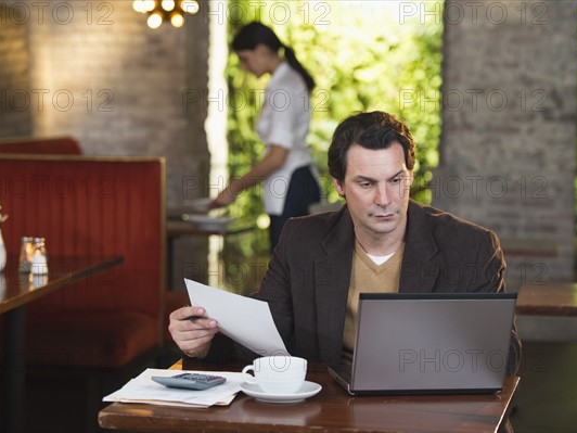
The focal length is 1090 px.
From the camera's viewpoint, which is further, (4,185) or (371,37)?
(371,37)

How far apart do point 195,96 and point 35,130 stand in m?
1.20

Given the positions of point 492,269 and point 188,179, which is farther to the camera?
point 188,179

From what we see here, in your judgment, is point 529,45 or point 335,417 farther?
point 529,45

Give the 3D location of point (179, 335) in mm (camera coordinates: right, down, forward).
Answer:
(-259, 284, 2594)

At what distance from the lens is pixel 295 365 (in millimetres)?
2340

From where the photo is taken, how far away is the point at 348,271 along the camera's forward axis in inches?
113

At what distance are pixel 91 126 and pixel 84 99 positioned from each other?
207 mm

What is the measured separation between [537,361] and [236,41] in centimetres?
243

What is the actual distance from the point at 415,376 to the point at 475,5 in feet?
15.3

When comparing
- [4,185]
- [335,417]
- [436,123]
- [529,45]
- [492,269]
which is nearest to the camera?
[335,417]

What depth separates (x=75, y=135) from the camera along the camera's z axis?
8102 millimetres

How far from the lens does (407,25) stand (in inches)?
307

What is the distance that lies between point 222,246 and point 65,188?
126 inches

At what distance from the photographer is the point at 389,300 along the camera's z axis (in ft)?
7.23

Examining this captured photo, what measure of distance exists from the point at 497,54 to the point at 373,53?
4.85 ft

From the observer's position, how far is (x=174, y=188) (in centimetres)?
794

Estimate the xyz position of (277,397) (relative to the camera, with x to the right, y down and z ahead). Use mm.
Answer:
(-24, 377, 2273)

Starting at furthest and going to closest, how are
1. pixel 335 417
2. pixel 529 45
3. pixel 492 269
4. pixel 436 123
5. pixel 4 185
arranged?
pixel 436 123 → pixel 529 45 → pixel 4 185 → pixel 492 269 → pixel 335 417

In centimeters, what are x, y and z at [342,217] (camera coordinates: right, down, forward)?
(15, 0, 299)

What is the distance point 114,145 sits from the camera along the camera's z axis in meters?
8.09

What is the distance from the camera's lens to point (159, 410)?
86.7 inches

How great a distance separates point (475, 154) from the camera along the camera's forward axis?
22.0 feet
